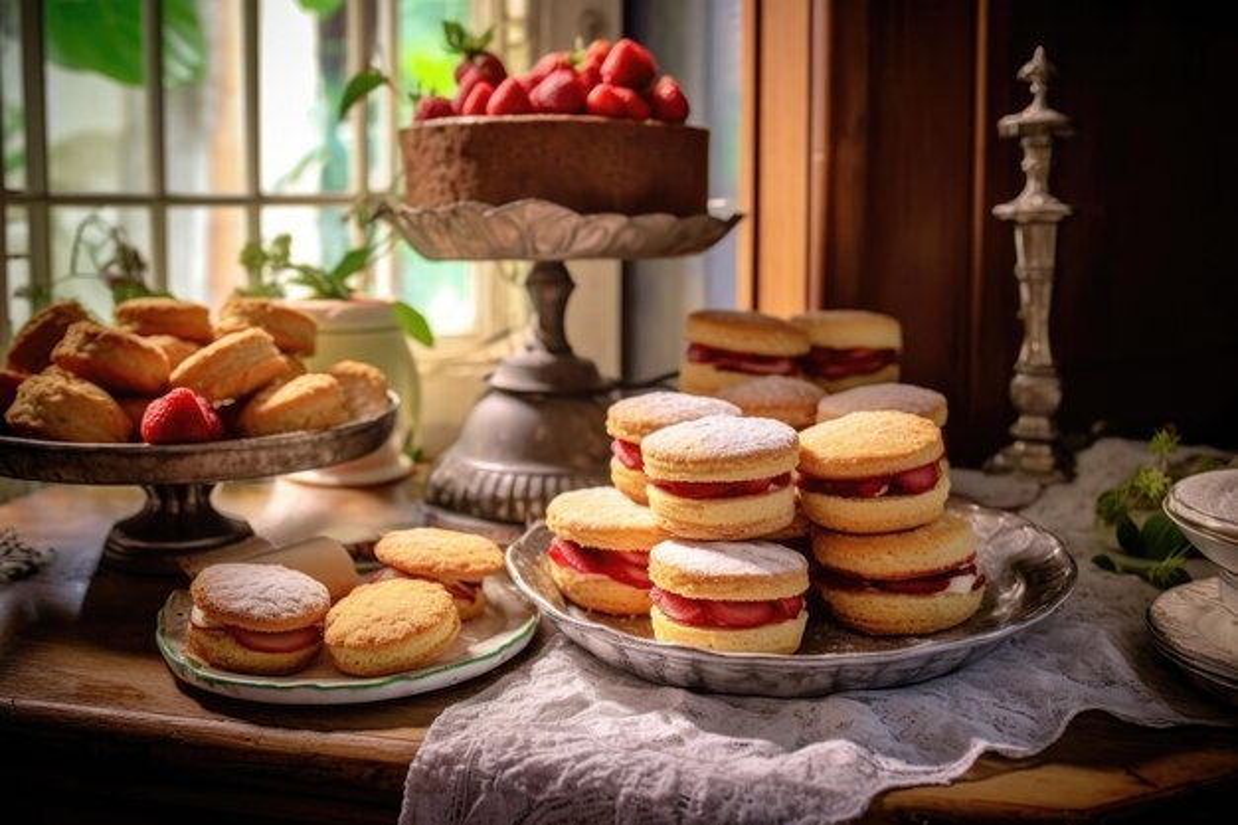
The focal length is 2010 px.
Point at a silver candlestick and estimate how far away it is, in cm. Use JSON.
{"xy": [1037, 287], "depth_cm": 117.6}
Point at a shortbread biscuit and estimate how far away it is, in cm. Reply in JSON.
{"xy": [728, 596], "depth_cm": 83.9}
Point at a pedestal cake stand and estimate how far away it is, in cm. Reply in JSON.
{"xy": [548, 374], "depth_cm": 117.1}
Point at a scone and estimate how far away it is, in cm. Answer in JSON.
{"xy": [902, 576], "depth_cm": 88.4}
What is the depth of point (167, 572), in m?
1.052
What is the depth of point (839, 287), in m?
1.249
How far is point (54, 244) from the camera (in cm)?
138.0
